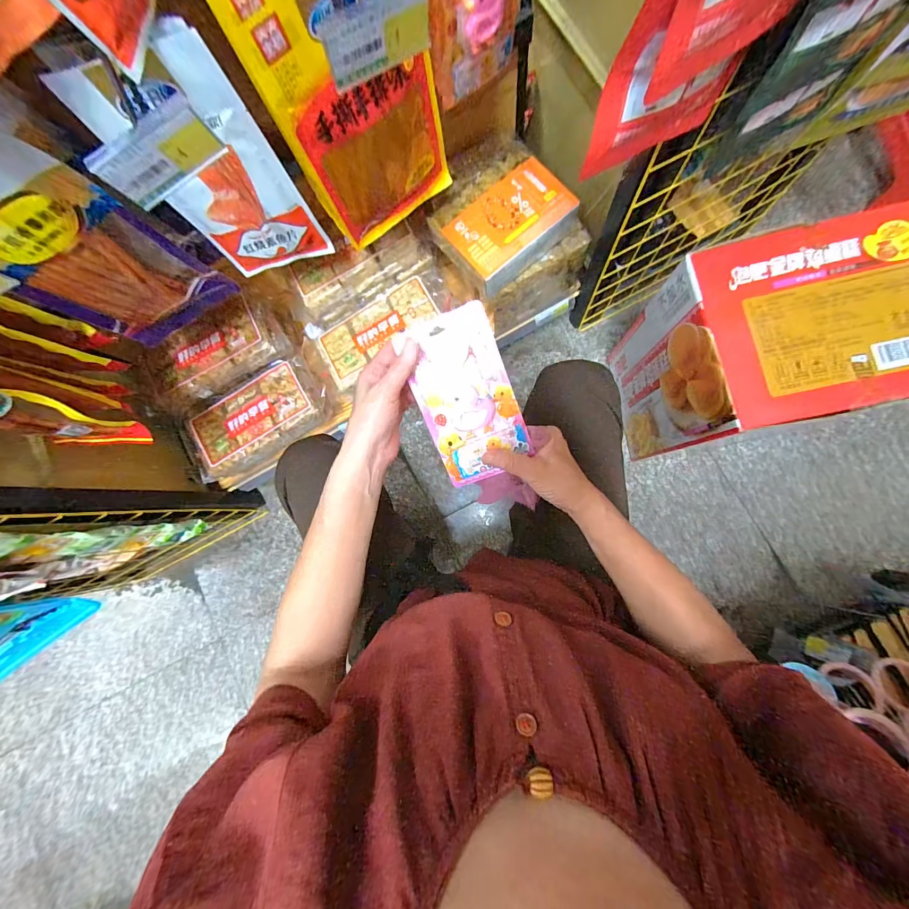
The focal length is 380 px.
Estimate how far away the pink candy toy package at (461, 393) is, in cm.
40.1
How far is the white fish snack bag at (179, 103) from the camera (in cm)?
45.1
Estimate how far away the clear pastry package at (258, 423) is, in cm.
77.1
